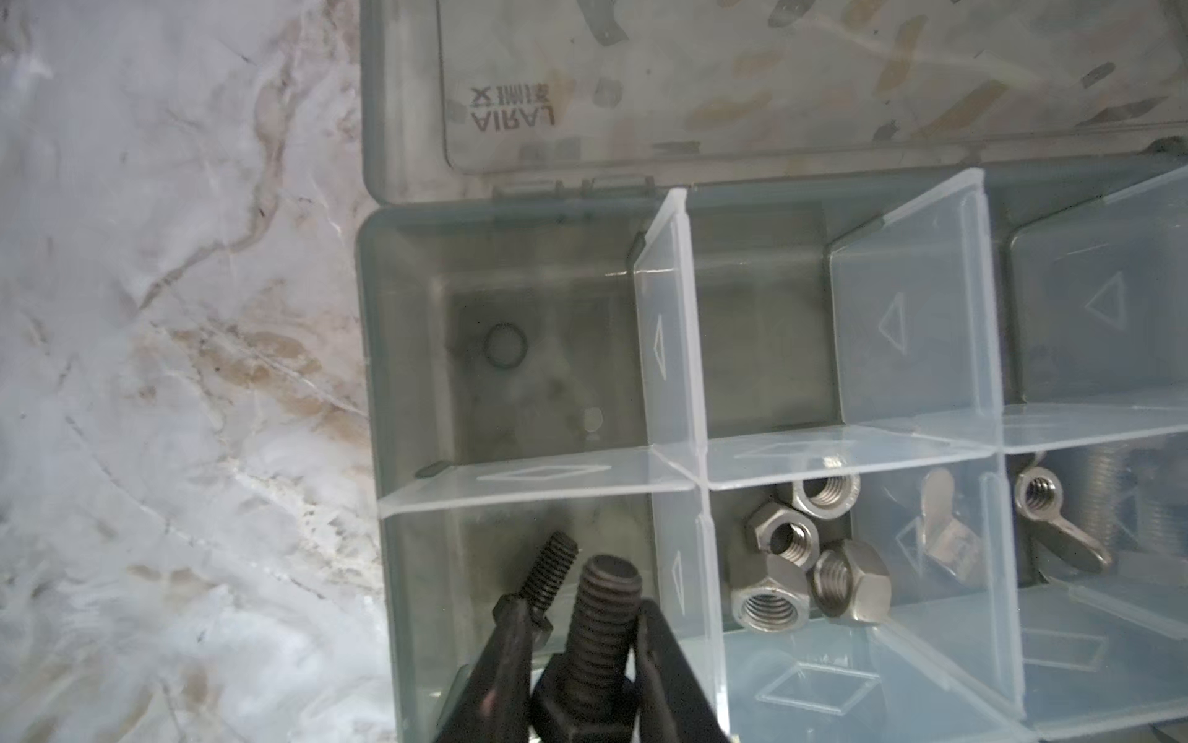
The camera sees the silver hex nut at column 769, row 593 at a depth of 129 mm.
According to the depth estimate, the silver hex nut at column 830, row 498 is 141 mm from the camera.
